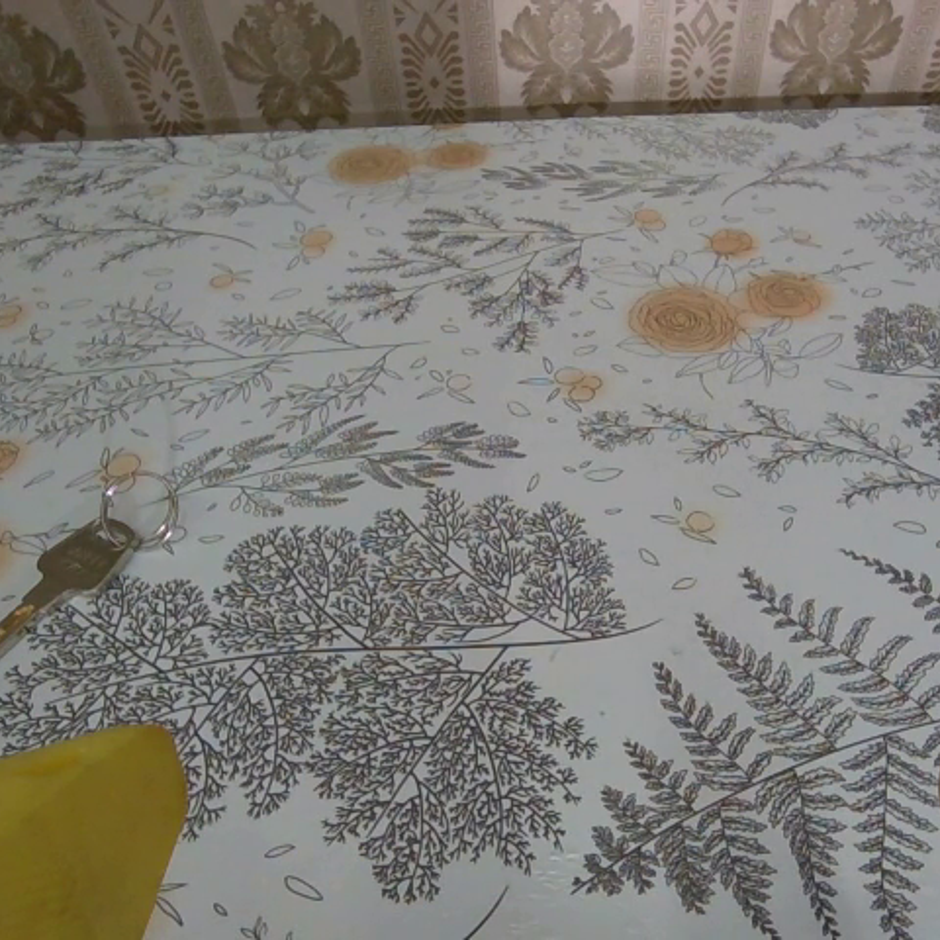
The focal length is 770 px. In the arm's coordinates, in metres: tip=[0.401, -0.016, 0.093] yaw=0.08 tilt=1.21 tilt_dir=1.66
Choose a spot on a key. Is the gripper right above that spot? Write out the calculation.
Key: pixel (85, 559)
Where the gripper would land: (570, 927)
Error right in the image ≈ -0.132 m
Error up in the image ≈ 0.091 m
Image right, in the arm's axes = (cos(yaw), sin(yaw)) = (cos(0.08), sin(0.08)) = (0.997, 0.080)
Image up, in the arm's axes = (-sin(yaw), cos(yaw)) = (-0.080, 0.997)
Move = error right · image right + error up · image up = -0.132 · (0.997, 0.080) + 0.091 · (-0.080, 0.997) = (-0.139, 0.080) m
Goal = tip + move = (0.401, -0.016) + (-0.139, 0.080) = (0.262, 0.064) m
Distance to move = √((-0.139)² + 0.080²) = 0.160 m
Lined up (within 0.02 m)? 0.160 ≥ 0.02, so no
